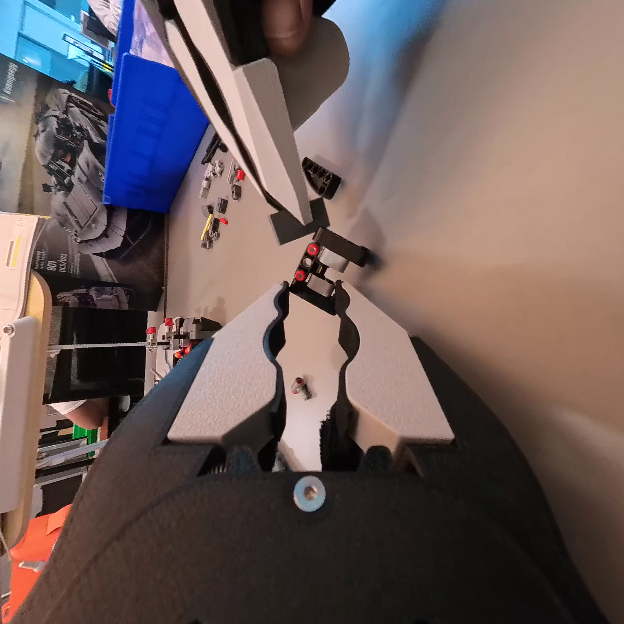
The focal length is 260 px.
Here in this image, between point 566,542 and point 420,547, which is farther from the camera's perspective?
point 566,542

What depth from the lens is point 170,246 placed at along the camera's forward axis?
50.1 centimetres

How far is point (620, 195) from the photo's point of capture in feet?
0.26

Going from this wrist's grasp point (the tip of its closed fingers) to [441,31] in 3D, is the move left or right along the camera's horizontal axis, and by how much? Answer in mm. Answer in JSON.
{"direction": "right", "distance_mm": 61}

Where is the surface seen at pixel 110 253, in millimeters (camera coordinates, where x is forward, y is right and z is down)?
(466, -359, -104)

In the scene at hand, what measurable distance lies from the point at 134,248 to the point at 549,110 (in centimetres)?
58.3

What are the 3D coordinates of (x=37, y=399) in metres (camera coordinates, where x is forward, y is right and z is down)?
(0.308, -0.323, 0.103)

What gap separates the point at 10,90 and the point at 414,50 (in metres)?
0.66

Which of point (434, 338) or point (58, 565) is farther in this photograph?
point (434, 338)

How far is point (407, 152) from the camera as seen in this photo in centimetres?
13.3

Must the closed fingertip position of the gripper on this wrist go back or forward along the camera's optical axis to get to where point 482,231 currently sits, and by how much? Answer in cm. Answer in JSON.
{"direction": "back", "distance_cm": 4.6}

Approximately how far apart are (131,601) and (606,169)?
152mm

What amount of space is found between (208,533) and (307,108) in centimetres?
14.5

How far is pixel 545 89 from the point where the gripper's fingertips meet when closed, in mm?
120

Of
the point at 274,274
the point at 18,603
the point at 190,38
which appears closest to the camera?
the point at 190,38

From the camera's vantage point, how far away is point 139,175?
1.398 feet

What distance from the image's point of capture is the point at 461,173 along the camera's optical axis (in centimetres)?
11.3

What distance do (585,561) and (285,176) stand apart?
169 mm

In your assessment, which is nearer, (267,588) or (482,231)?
(267,588)

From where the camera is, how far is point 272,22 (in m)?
0.09

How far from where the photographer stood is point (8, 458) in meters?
0.28

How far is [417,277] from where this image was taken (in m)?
0.12

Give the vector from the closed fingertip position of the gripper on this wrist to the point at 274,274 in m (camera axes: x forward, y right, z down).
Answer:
(0.067, -0.031, -0.016)

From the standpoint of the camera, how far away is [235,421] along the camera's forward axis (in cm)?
6.6

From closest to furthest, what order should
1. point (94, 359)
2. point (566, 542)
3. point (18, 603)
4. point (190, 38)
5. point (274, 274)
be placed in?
1. point (566, 542)
2. point (190, 38)
3. point (274, 274)
4. point (94, 359)
5. point (18, 603)

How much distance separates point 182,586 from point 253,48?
138mm

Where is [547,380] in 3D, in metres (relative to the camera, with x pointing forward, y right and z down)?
(0.088, 0.079, 0.023)
